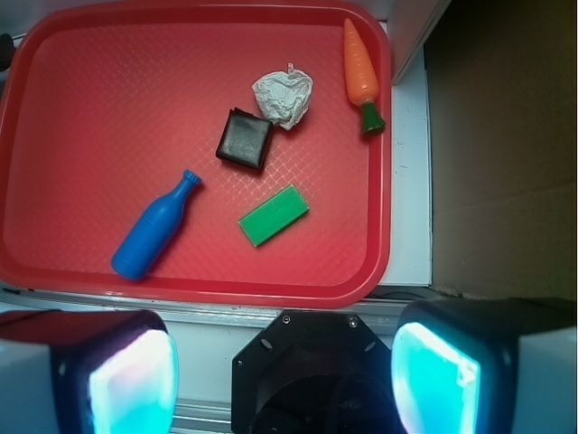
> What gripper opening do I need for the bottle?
33 millimetres
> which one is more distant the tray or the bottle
The tray
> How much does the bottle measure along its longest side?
111 millimetres
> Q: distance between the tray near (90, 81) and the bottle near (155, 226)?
184 millimetres
